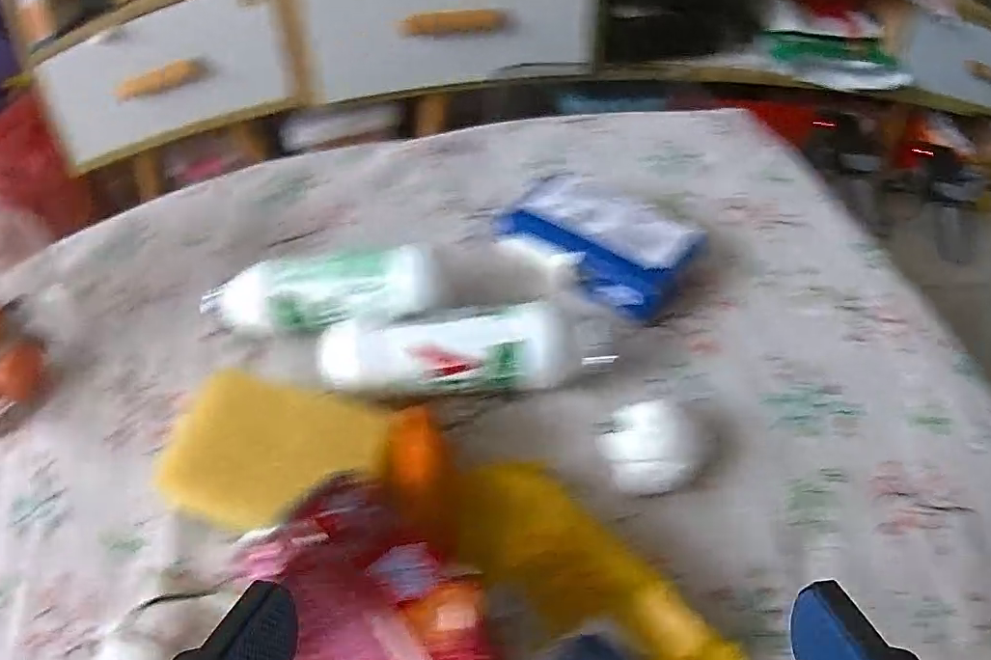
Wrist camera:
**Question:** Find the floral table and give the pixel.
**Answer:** <838, 307>

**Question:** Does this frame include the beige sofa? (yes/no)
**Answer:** No

